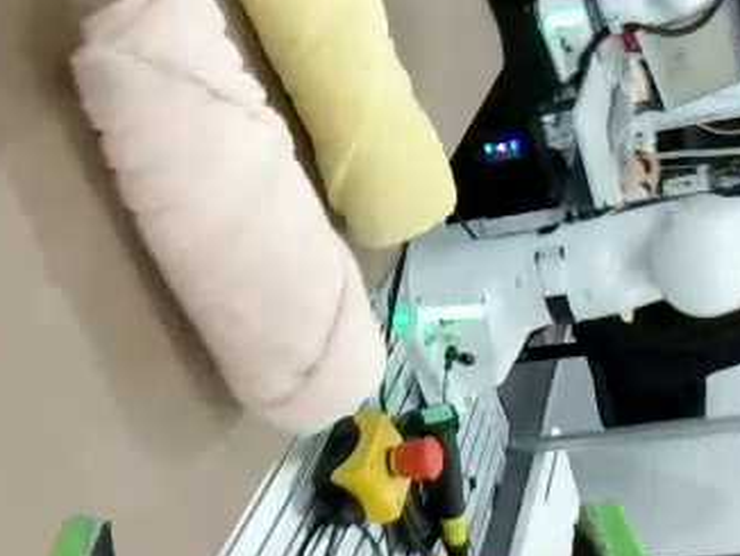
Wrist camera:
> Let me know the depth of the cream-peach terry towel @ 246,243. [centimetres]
34.1 centimetres.
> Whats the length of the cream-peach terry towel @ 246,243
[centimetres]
20.8 centimetres.
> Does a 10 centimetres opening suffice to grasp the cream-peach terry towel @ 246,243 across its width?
Yes.
